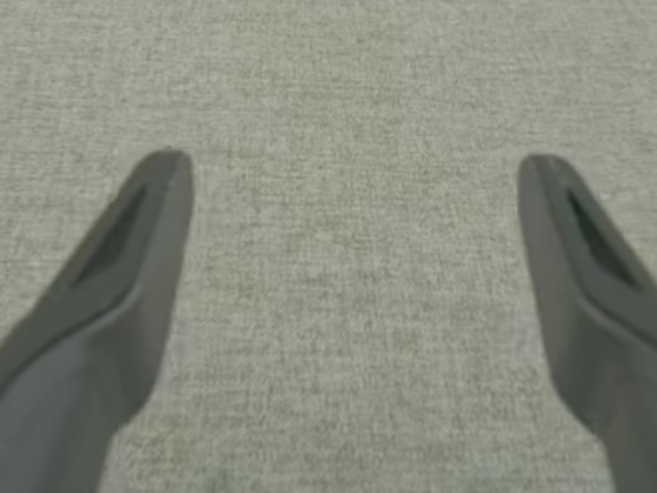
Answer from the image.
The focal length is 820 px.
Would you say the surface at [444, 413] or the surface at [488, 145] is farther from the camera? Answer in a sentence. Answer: The surface at [488, 145] is the farther one.
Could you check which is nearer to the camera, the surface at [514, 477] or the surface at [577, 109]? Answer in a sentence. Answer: The nearer one is the surface at [514, 477].
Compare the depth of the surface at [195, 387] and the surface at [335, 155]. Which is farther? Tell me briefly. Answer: the surface at [335, 155]
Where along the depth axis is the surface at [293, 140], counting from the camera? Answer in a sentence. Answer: The depth is 20.3 cm.
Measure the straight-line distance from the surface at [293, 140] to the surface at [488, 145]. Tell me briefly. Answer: Straight line: 5.0 cm.
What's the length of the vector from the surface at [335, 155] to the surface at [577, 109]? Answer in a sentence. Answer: I get 7.0 cm.
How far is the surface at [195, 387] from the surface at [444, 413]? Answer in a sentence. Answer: It's about 4.9 cm.
